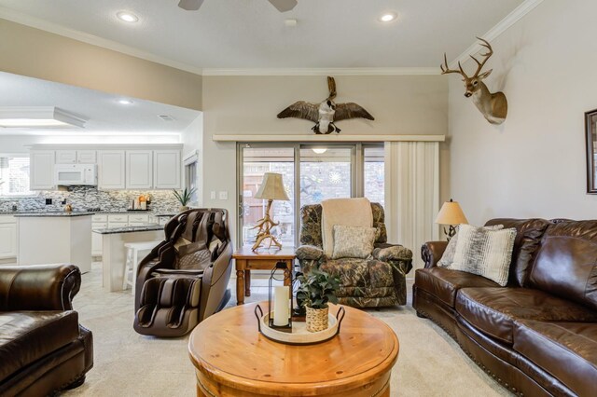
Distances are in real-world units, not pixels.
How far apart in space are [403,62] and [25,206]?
7607 mm

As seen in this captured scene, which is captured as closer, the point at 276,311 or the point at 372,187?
the point at 276,311

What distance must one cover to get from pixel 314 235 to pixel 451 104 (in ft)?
8.86

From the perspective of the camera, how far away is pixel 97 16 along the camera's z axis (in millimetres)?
3082

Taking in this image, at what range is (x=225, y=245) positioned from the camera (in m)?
3.20

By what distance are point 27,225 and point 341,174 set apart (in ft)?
15.1

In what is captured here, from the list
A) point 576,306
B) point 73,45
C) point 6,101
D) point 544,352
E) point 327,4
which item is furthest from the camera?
point 6,101

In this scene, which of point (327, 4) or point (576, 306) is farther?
point (327, 4)

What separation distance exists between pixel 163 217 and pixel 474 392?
5542 millimetres

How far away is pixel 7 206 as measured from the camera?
20.8 feet

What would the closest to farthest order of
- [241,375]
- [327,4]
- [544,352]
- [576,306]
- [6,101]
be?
[241,375]
[544,352]
[576,306]
[327,4]
[6,101]

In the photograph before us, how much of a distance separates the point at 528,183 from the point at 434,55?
6.66 feet

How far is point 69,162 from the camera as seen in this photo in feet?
20.3

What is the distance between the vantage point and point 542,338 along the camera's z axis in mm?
1534

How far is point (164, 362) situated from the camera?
2.21 meters

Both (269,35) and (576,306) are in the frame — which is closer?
(576,306)

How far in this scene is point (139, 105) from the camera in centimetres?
430

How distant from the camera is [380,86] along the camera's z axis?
4.43 meters

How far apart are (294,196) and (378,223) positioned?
52.0 inches

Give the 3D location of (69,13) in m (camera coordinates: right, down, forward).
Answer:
(-2.23, -1.80, 3.04)

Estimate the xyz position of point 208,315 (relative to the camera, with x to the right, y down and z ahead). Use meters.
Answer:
(-0.79, 1.03, 2.75)

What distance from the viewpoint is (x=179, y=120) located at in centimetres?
506

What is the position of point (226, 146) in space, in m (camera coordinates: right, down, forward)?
(-1.03, -0.73, 4.44)
